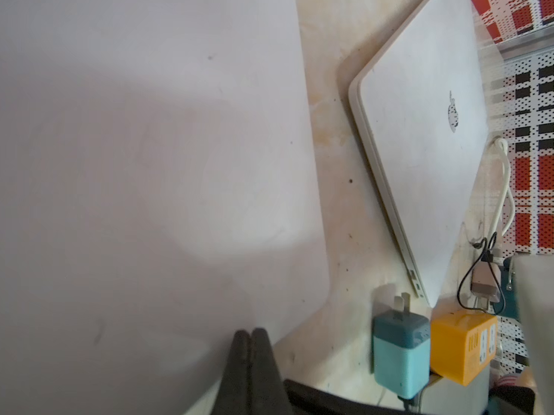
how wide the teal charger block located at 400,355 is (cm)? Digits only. 4.3
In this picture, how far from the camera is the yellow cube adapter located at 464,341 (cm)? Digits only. 24.1
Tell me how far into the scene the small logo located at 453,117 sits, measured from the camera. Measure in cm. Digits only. 25.8
